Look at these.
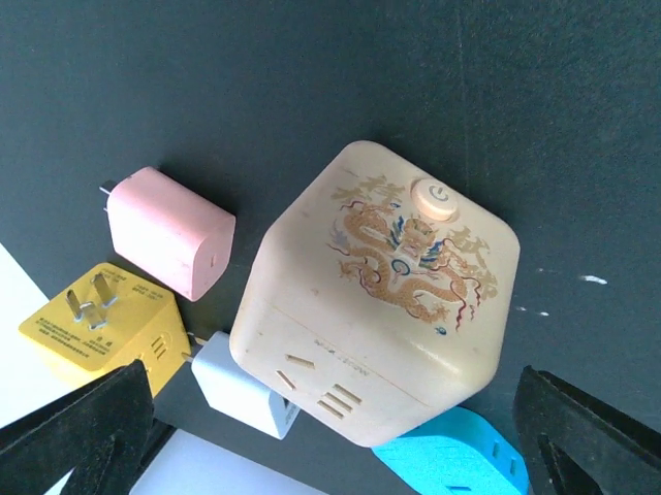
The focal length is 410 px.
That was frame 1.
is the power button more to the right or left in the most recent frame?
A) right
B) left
A
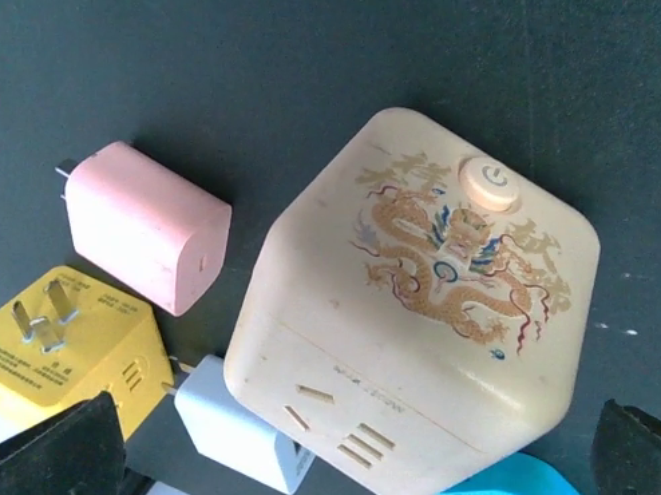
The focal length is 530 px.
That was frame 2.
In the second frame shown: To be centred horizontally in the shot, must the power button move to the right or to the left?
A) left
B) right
A
